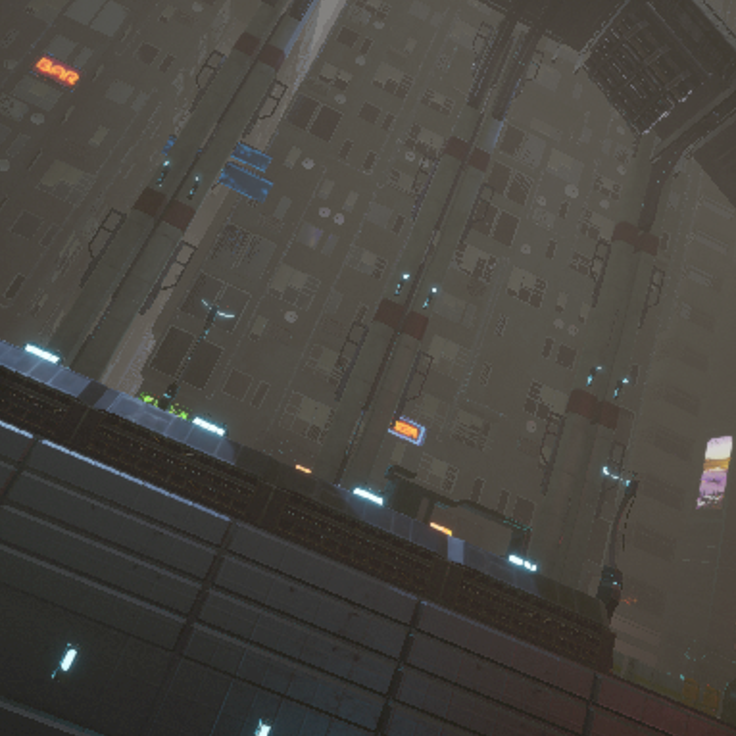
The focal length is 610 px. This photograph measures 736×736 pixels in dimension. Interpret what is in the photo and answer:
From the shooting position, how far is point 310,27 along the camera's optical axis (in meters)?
62.4

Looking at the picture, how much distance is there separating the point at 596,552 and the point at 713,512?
28.9 feet

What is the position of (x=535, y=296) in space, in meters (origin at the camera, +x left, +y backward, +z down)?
(-9.65, -35.39, -4.21)

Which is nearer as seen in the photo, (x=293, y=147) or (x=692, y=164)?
(x=293, y=147)

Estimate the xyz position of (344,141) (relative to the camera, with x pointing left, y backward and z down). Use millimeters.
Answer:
(1347, -34675, -13211)

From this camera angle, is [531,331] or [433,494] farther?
[531,331]

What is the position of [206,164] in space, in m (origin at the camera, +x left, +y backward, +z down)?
(6.74, -24.97, -8.54)

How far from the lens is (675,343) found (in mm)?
39906

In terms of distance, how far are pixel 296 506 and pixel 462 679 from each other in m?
6.88

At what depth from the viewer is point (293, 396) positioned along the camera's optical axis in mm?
30826

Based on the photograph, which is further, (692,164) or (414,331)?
(692,164)

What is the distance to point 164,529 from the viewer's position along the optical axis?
17775 mm

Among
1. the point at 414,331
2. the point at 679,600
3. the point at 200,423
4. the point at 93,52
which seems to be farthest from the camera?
the point at 679,600

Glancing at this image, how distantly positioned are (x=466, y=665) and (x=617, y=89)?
2450 centimetres

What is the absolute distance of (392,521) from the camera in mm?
20099

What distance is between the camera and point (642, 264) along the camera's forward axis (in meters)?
29.0

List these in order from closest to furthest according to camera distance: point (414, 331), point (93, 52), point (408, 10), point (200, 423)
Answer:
point (200, 423) < point (414, 331) < point (93, 52) < point (408, 10)

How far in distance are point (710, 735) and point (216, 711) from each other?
15054mm

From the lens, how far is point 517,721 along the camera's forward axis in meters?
18.8

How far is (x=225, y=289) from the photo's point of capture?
2961cm

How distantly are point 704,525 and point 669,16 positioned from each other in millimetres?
26291

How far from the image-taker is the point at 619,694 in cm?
1968

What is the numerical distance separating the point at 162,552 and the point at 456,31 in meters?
36.0
